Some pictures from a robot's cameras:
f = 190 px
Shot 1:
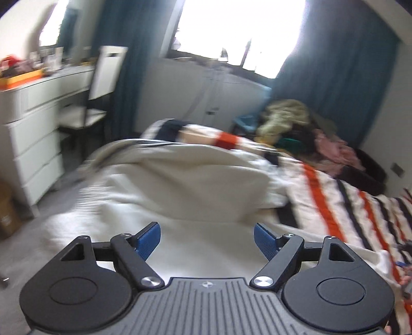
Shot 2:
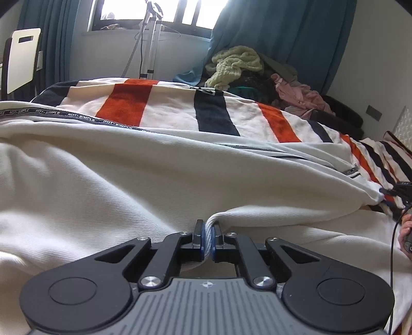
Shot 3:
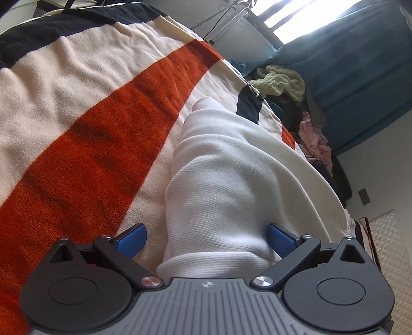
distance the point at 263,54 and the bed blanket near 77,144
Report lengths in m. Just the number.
1.662
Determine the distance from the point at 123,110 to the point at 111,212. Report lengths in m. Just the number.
0.117
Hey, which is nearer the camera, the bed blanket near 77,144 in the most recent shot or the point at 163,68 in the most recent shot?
bed blanket near 77,144 in the most recent shot
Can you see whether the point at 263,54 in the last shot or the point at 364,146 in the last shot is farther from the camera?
point at 364,146 in the last shot
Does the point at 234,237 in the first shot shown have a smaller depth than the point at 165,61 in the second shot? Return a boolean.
True
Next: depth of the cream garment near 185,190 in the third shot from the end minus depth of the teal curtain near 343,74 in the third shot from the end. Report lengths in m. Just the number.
-1.003
